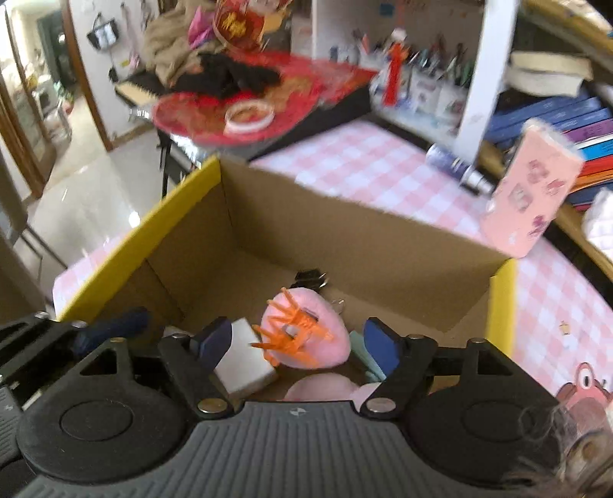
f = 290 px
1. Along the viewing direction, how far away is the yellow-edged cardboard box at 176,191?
19.2 cm
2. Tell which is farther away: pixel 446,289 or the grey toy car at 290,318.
not in this picture
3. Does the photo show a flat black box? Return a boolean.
false
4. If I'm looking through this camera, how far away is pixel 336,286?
27.0 cm
